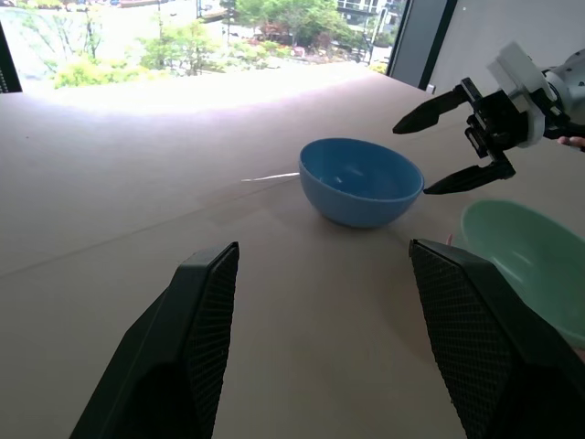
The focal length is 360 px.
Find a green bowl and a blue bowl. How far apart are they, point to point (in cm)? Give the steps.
Green bowl: at (539, 255), depth: about 31.5 cm
Blue bowl: at (360, 183), depth: about 40.8 cm
Difference in the image plane: about 16.0 cm
Depth difference = 40.8 - 31.5 = 9.3 cm
Total distance = sqrt(difference in the image plane^2 + depth difference^2) = sqrt(16.0^2 + 9.3^2) = 18.5 cm
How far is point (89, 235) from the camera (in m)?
0.314
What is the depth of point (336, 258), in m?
0.321
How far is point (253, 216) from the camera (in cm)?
36.0
